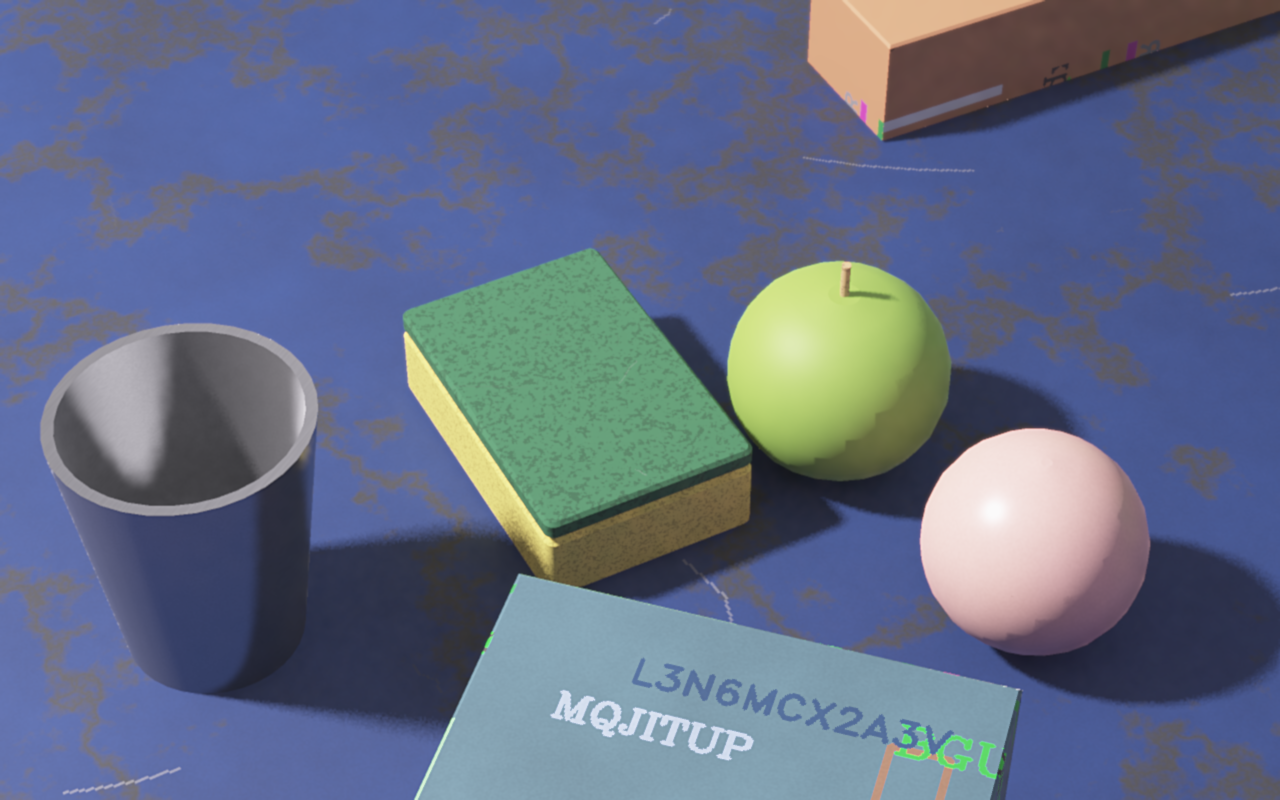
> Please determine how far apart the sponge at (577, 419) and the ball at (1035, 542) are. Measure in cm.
~13.0 cm
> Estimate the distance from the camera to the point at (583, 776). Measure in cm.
About 52.5 cm from the camera.
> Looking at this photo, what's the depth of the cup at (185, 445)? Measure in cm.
The cup at (185, 445) sits about 65.0 cm away.
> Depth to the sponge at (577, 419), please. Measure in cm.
Estimated at 67.4 cm.
